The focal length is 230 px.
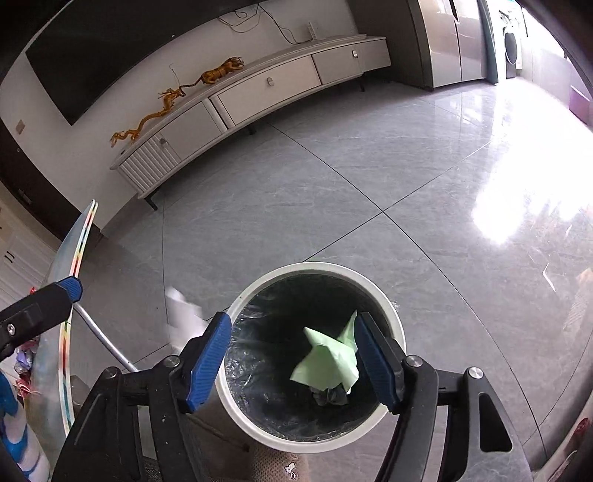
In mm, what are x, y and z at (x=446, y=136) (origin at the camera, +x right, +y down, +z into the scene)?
(668, -533, 720)

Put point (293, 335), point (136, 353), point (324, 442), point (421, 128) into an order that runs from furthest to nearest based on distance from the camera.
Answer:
point (421, 128)
point (136, 353)
point (293, 335)
point (324, 442)

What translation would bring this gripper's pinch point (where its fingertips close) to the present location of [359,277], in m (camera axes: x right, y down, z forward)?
(0.083, -0.012, 0.151)

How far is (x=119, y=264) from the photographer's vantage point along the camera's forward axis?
3.433 ft

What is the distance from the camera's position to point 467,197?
557 mm

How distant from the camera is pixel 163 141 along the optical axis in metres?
0.918

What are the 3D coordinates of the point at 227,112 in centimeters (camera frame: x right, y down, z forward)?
(-33.9, -76.2, 97.6)

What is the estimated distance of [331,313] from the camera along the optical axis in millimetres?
390

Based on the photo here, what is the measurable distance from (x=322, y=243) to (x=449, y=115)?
3.284ft

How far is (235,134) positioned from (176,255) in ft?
3.044

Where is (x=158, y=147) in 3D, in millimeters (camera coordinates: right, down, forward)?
(-694, -572, 927)

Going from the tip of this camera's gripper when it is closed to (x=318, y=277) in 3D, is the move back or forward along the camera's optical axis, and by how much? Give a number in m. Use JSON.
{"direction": "forward", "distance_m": 0.187}

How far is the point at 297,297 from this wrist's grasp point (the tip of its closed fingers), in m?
0.232

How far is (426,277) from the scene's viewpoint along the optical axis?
19.65 inches

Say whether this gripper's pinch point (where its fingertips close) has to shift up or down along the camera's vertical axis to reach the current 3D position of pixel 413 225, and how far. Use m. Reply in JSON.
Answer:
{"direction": "up", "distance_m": 0.129}

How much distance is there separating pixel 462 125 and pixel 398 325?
1.108 metres

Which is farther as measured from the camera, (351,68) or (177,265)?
(351,68)

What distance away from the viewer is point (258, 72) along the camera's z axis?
867 millimetres

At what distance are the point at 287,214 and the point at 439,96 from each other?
1.247 metres

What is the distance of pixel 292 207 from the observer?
0.768m

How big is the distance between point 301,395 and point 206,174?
1.148 m

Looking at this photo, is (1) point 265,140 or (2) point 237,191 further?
(1) point 265,140

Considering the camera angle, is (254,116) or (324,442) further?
(254,116)

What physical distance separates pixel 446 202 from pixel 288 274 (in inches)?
22.91

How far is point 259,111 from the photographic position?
1046 mm

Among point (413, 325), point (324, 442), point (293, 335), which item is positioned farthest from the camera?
point (413, 325)

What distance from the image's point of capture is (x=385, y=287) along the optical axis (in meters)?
0.527
